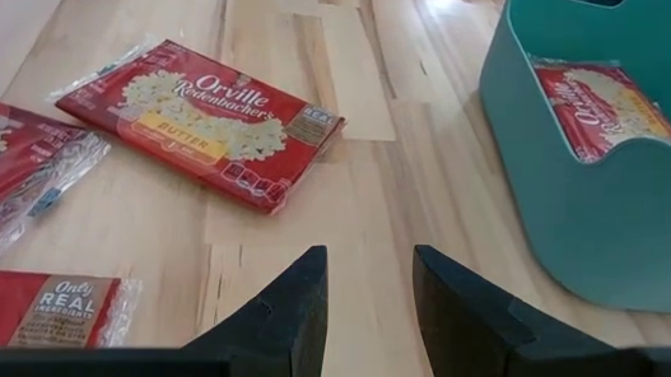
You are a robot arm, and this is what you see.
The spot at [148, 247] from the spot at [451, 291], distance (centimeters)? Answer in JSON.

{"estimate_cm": 19.0}

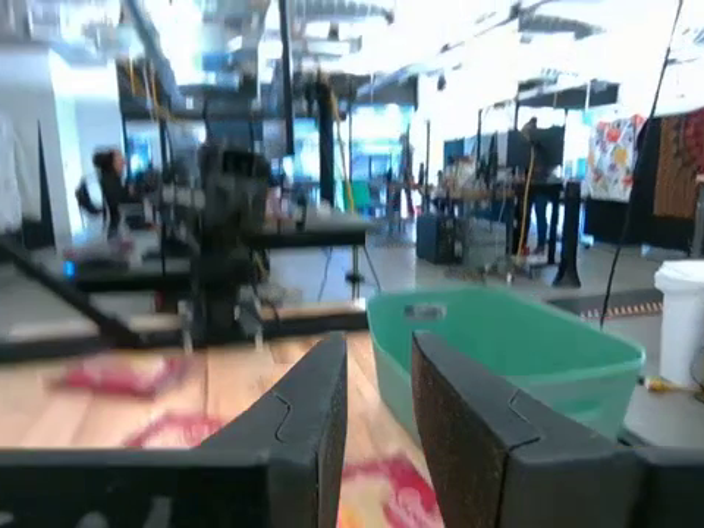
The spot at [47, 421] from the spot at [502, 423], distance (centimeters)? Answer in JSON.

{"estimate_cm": 59.2}

